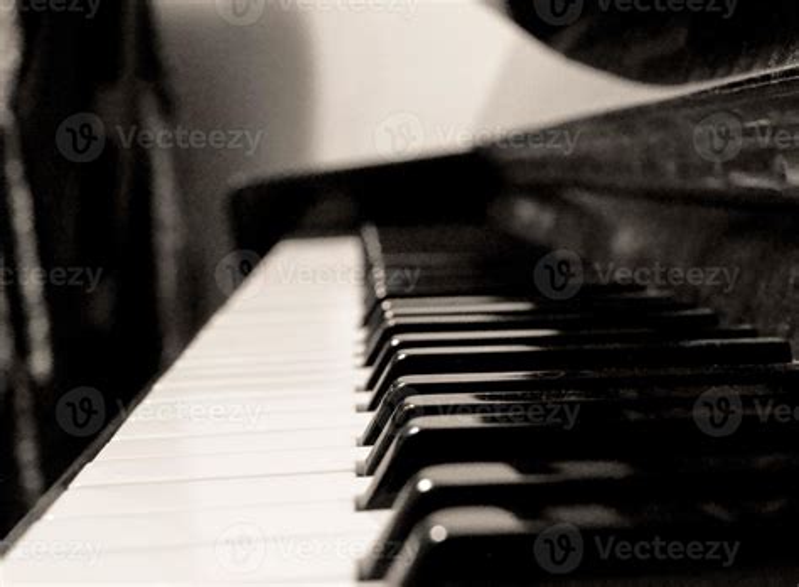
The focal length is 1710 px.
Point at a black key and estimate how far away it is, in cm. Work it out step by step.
Location: (582, 356)
Edges: (380, 376), (788, 350)
Size in the image = sqrt((788 - 380)^2 + (376 - 350)^2) = 409 px
True size: about 9.2 cm
Distance from the camera = focal length * true size / size in the image = 1710 * 9.2 / 409 = 38.5 cm
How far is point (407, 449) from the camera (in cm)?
34.1
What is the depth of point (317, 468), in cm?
35.3
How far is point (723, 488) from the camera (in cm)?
32.4
